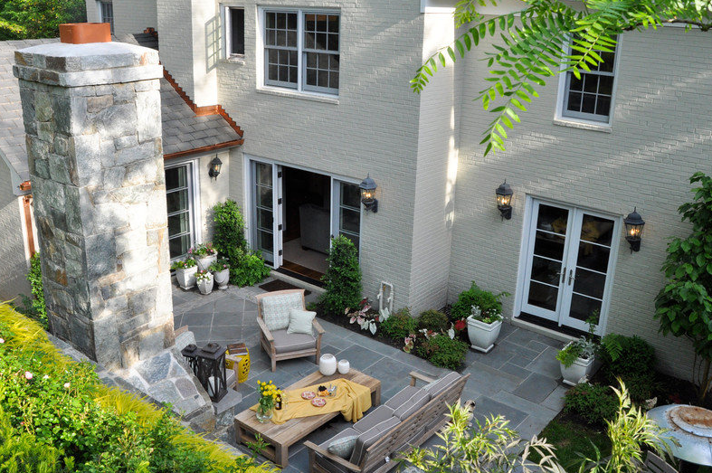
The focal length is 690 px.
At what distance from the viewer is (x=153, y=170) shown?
22.1ft

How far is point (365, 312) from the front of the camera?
40.6 ft

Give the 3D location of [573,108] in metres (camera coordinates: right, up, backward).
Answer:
(3.48, 2.04, -10.94)

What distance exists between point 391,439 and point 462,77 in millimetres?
6453

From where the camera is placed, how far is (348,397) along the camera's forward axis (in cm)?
937

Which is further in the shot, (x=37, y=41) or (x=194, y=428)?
(x=37, y=41)

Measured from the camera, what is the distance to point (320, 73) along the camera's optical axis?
12.4 m

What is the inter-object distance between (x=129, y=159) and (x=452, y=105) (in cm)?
658

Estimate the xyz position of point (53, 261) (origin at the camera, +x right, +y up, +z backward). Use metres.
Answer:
(-3.01, -0.25, -6.89)

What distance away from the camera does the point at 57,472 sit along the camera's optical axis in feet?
13.5

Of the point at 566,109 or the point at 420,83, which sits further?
the point at 566,109

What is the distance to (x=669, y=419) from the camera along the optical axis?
7314 mm

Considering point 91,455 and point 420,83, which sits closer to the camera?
point 420,83

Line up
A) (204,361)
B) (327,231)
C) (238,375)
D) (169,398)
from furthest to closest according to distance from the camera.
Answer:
(327,231), (238,375), (204,361), (169,398)

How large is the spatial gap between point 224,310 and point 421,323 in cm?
368

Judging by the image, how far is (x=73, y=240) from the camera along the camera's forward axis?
6507 mm

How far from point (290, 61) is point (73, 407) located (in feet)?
29.7

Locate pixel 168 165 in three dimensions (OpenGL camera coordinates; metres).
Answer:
(-3.55, 1.36, -13.04)

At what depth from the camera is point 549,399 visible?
10.3 m

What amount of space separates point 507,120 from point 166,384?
211 inches

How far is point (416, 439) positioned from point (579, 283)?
4.57m

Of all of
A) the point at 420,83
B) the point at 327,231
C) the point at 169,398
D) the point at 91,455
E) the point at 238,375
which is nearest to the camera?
the point at 420,83

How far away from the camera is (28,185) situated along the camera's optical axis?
417 inches
